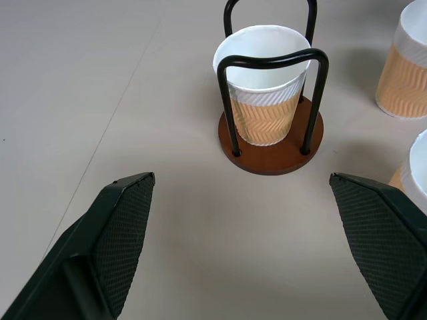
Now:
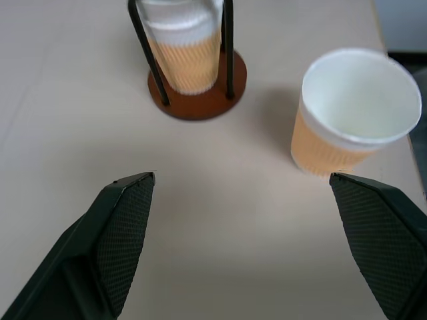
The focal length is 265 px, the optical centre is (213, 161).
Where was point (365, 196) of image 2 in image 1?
on the gripper
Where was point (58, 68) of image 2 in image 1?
[133, 111]
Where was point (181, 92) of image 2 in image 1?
[252, 143]
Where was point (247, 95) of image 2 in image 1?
[320, 148]
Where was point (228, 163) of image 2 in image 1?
[299, 221]
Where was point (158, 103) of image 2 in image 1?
[227, 152]
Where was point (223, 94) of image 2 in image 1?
[298, 149]
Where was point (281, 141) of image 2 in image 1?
hidden
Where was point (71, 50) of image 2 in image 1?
[146, 94]
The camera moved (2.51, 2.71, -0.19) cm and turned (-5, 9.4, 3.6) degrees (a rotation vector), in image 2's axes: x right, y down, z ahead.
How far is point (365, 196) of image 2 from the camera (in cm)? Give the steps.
In image 1: it moves with the camera, so can't triangulate
Depth by eye ~ 7.9 cm
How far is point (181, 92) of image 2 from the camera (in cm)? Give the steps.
In image 1: (252, 143)
Lens distortion: small
With the camera's turn undone = (252, 143) rotated by (5, -9.4, -3.6) degrees = (206, 119)
Shift in y = 119 - 92 = 27 px
Pixels from centre = 119 - 161 = -42 px
Depth = (focal length * move down - pixels from centre * move ahead) / shift = (265 * 2.71 - (-42) * (-0.19)) / 27 = (718.15 - 7.98) / 27 = 710.17 / 27 = 26.3 cm
